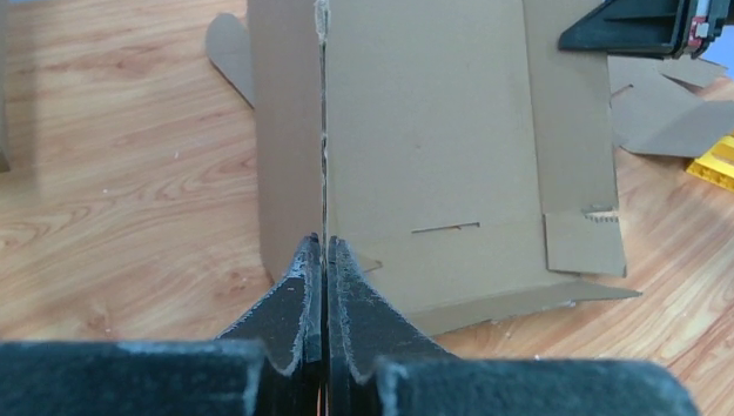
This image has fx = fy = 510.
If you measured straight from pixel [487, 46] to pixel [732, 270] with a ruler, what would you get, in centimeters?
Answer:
Approx. 28.5 cm
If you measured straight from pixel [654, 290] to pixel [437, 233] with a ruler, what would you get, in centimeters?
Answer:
Approx. 18.5 cm
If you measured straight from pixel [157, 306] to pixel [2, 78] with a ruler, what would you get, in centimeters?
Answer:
Approx. 20.4 cm
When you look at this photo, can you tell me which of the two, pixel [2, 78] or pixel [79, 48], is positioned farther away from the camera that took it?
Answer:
Pixel [79, 48]
